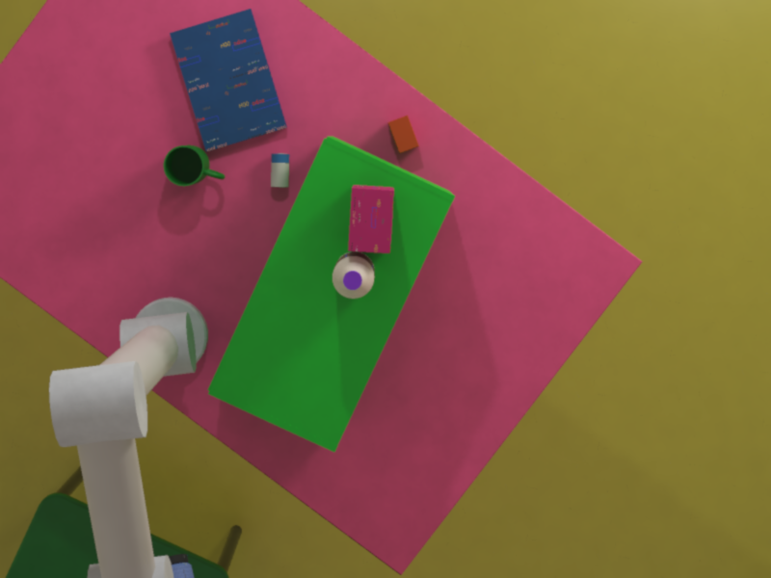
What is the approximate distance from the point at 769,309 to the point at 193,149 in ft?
5.362

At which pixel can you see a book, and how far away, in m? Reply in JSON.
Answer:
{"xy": [228, 80], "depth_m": 3.335}

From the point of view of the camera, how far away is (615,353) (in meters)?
4.289

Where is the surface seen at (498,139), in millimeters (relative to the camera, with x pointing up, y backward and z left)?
(349, -4247, -264)

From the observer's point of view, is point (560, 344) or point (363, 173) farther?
point (560, 344)

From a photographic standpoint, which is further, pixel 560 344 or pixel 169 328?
pixel 560 344

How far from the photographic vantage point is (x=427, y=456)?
11.217 feet

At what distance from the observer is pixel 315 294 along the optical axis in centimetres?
307.6

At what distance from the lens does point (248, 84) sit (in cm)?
333.5

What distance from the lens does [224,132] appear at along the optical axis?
334.3cm

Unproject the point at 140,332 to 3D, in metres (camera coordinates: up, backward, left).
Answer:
(-0.074, -3.086, 0.415)

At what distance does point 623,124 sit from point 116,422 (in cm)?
205.4

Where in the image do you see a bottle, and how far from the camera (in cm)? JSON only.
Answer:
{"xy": [354, 275], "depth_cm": 287.5}

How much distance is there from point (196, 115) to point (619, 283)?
0.843 m

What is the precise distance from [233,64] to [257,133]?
0.438 ft

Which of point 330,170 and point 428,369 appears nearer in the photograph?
point 330,170

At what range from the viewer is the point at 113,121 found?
3.366 m

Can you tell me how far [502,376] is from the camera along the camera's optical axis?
3.406 meters

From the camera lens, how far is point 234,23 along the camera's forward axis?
3.326m
